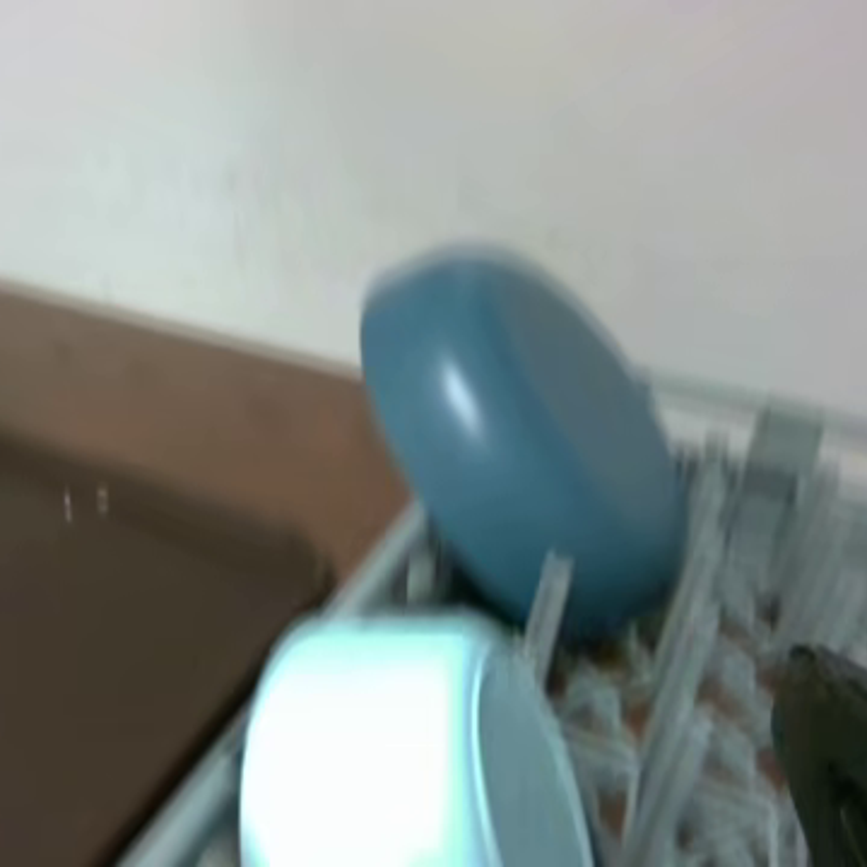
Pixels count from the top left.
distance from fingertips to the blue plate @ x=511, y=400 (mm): 218
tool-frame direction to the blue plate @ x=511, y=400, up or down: down
